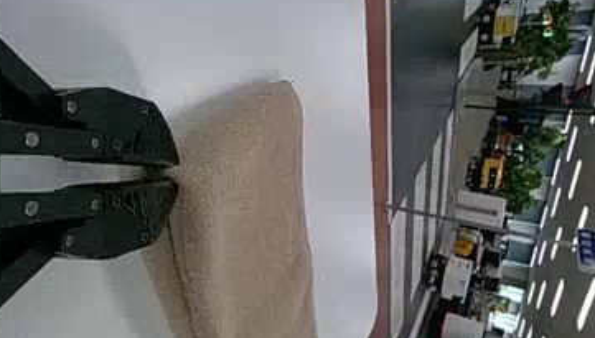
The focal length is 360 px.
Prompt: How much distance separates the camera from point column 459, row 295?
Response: 638.1 cm

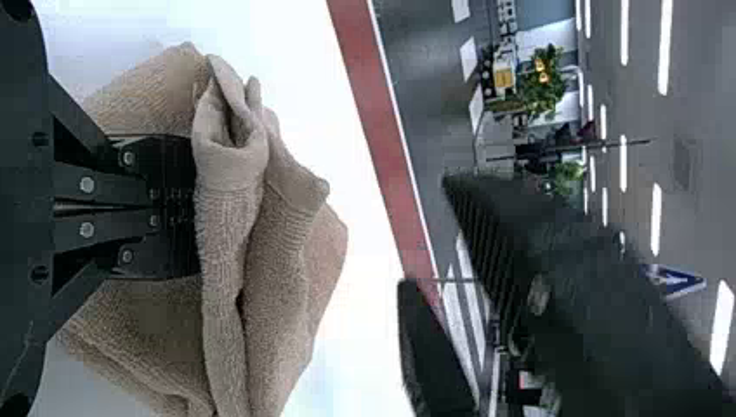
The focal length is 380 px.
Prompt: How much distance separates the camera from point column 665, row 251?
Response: 577.7 cm

